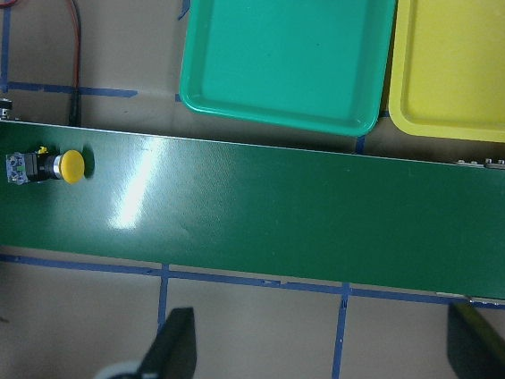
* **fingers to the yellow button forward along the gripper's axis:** 32.0 centimeters
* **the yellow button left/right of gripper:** left
